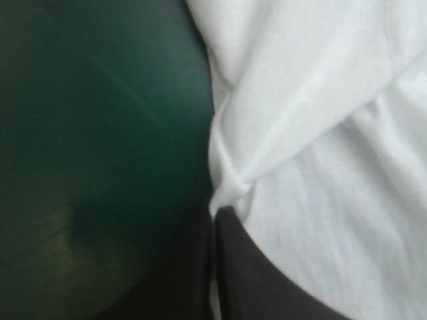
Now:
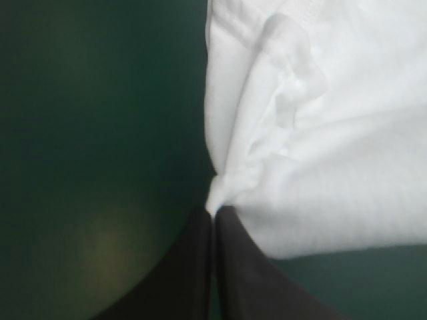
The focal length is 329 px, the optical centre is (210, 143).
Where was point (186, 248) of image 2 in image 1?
on the gripper
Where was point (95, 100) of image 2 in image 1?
out of view
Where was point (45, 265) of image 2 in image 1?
out of view
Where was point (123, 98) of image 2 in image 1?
out of view
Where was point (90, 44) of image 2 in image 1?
out of view
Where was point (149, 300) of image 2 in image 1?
on the gripper
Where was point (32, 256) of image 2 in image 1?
out of view
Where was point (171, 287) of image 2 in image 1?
on the gripper
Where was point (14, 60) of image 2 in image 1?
out of view
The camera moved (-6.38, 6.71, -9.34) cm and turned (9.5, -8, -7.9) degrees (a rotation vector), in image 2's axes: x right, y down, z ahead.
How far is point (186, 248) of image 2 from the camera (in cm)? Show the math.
Match in image 1: it moves with the camera, so can't triangulate
Depth ≈ 8.7 cm
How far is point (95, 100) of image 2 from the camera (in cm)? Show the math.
Match in image 1: out of view, so can't triangulate
Depth ≈ 23.5 cm
